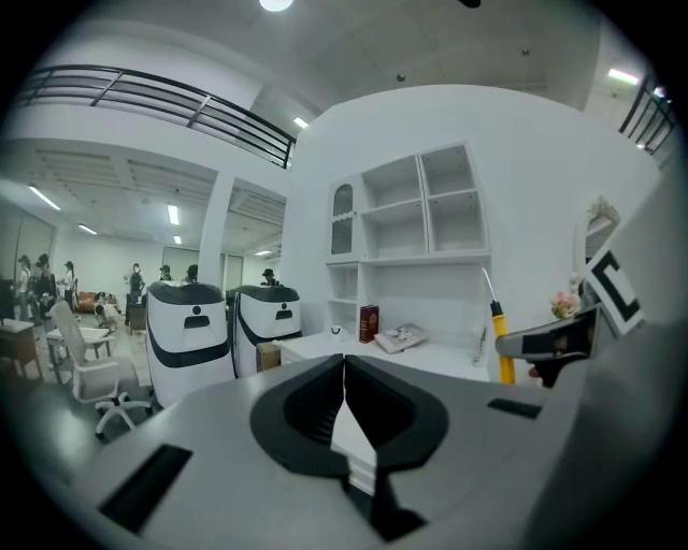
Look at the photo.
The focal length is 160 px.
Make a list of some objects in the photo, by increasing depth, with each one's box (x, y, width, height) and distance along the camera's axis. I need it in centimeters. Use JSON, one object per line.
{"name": "white book", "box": [374, 323, 53, 30], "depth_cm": 86.3}
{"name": "brown cardboard box", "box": [256, 343, 25, 29], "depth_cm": 91.8}
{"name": "white mug", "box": [330, 325, 18, 17], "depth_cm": 94.9}
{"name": "dark red book", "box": [359, 305, 20, 38], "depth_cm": 100.0}
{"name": "white shelf cabinet", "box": [326, 144, 164, 219], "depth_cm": 105.1}

